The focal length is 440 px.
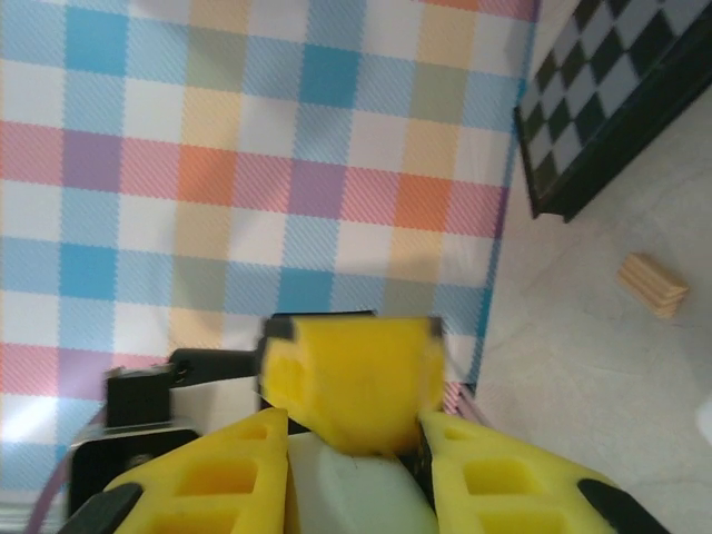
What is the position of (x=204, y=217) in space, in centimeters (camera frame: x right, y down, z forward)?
(-23.4, -8.2, 69.8)

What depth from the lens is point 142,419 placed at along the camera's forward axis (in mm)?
152

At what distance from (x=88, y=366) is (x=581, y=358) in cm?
73.3

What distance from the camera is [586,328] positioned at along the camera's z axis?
45.4 cm

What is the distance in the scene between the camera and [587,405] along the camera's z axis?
1.441 ft

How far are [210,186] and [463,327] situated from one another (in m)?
0.485

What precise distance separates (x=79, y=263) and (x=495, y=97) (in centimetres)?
72.4

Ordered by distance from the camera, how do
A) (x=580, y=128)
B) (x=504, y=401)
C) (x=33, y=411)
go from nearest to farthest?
1. (x=580, y=128)
2. (x=504, y=401)
3. (x=33, y=411)

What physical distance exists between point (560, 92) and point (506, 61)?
26.8 centimetres

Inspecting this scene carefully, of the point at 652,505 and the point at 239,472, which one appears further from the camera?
the point at 652,505

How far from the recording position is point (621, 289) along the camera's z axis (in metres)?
0.410

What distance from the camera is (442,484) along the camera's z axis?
63 mm

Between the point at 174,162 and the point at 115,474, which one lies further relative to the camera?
the point at 174,162

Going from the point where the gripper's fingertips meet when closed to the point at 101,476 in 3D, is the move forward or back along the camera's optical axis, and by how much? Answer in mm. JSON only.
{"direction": "forward", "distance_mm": 42}

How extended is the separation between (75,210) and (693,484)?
32.10 inches

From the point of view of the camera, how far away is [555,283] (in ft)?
1.703

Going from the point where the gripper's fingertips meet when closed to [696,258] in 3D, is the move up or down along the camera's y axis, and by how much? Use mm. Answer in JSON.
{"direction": "up", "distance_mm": 43}

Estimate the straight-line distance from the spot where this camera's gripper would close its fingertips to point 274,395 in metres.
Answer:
0.036

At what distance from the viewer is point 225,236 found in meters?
0.705

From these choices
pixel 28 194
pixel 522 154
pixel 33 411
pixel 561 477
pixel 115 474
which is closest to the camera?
pixel 561 477

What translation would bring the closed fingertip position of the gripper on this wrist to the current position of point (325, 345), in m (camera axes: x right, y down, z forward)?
(-0.007, -0.020, -0.006)

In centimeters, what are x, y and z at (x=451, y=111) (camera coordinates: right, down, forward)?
(16.3, -25.4, 70.6)

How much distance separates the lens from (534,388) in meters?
0.542

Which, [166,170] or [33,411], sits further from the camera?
[33,411]

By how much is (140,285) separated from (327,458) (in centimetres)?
71.1

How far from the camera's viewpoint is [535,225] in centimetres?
58.1

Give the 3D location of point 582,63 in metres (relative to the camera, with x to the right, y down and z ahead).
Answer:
(0.236, -0.208, 0.440)
